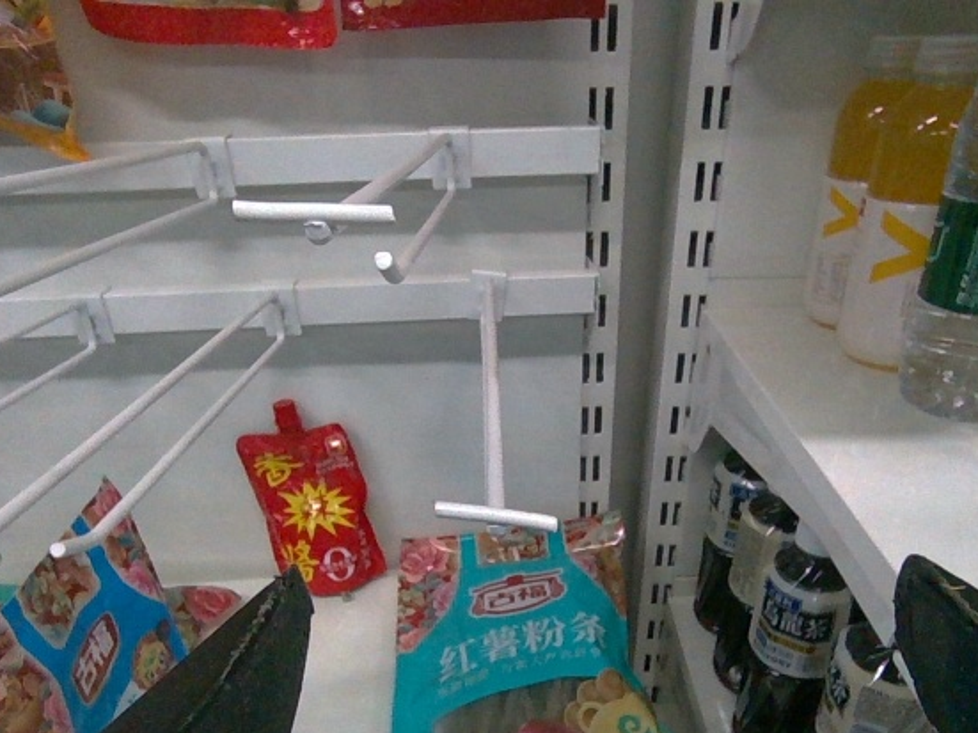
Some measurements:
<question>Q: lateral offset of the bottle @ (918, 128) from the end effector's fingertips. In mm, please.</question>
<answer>203 millimeters to the right</answer>
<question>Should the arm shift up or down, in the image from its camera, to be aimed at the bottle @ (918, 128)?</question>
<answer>up</answer>
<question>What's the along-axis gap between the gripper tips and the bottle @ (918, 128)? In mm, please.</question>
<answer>344 millimeters</answer>
